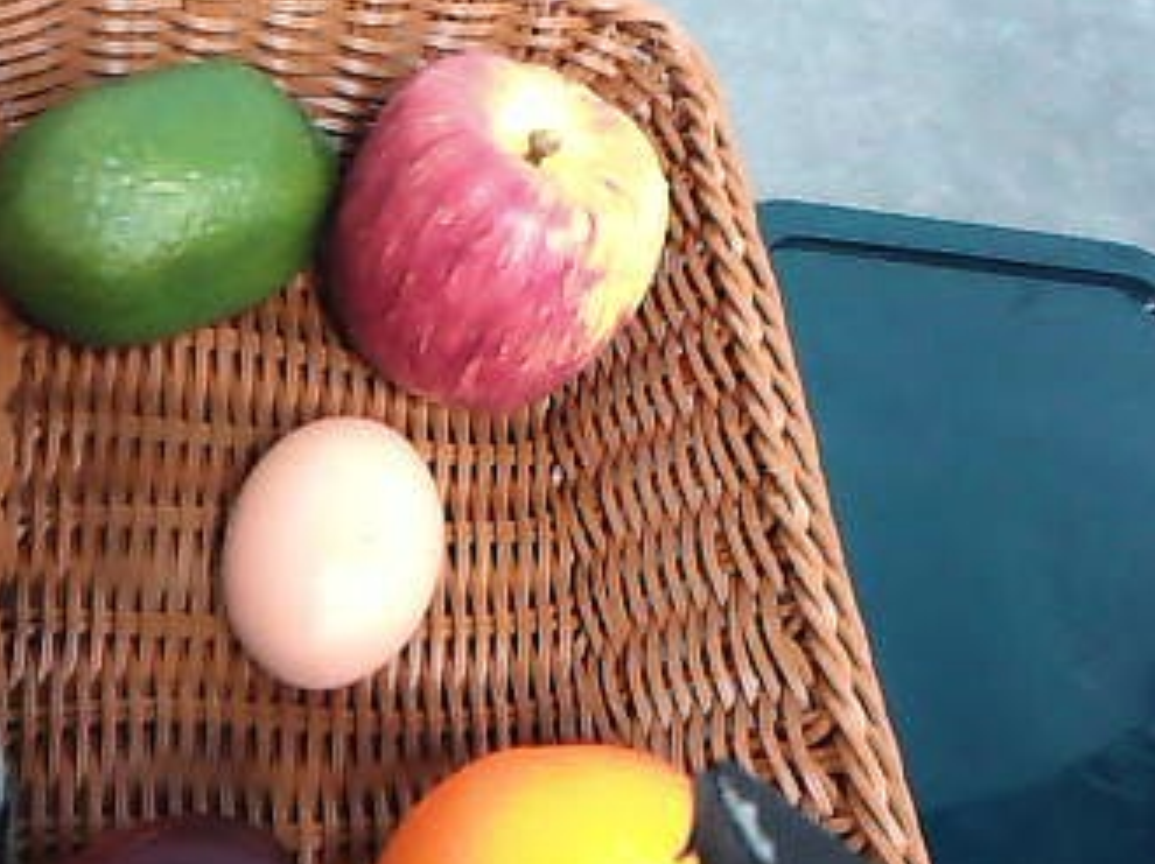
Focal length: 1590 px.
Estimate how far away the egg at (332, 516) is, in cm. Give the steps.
Real size: about 5.5 cm
Opposite edges: (332, 418), (332, 687)
Size in pixels = 687 - 418 = 269 px
Depth = focal length * real size / size in pixels = 1590 * 5.5 / 269 = 32.5 cm
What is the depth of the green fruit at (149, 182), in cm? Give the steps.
Real size: about 5.2 cm
Opposite edges: (116, 81), (197, 323)
Size in pixels = sqrt((197 - 116)^2 + (323 - 81)^2) = 255 px
Depth = focal length * real size / size in pixels = 1590 * 5.2 / 255 = 32.4 cm
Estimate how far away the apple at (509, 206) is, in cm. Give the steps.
Real size: about 7.5 cm
Opposite edges: (418, 389), (571, 83)
Size in pixels = sqrt((571 - 418)^2 + (389 - 83)^2) = 342 px
Depth = focal length * real size / size in pixels = 1590 * 7.5 / 342 = 34.9 cm
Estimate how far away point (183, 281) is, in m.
0.33
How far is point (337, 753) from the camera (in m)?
0.33
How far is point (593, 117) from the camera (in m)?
0.35
